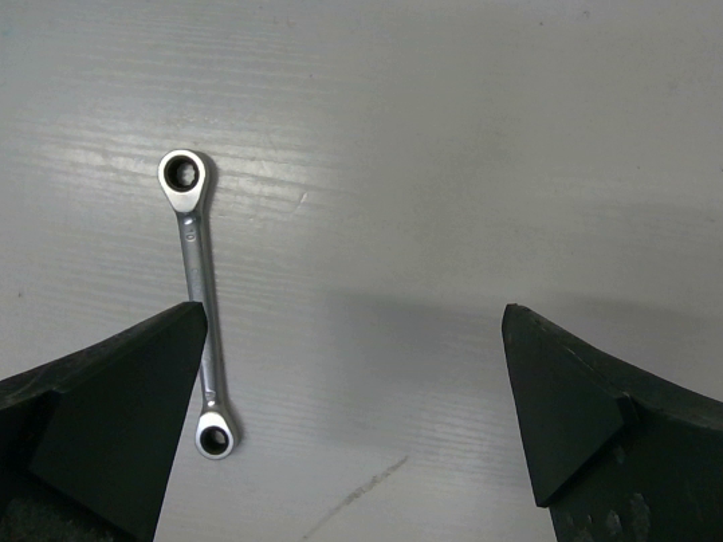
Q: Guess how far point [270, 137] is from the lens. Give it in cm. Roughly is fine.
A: around 23 centimeters
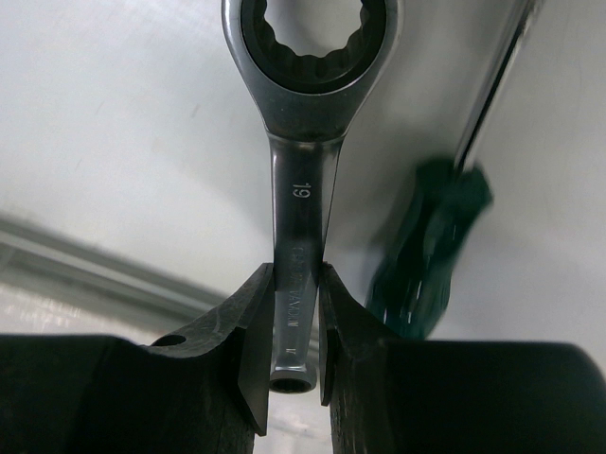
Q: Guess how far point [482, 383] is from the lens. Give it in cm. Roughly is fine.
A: around 3 centimeters
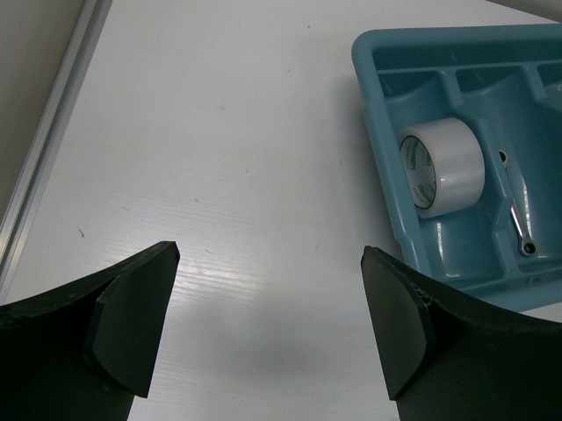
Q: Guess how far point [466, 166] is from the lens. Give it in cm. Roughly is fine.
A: around 32 centimeters
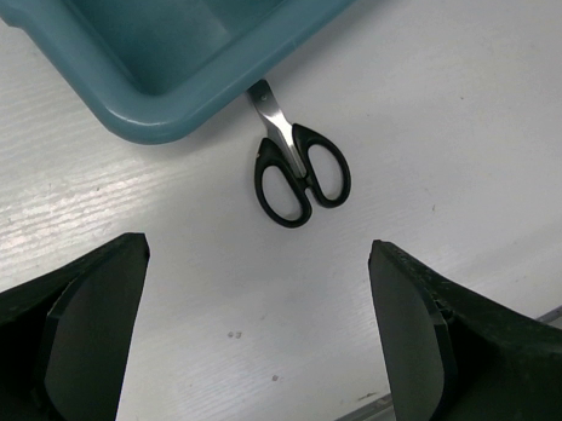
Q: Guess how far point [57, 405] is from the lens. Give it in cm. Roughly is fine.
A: around 9 centimeters
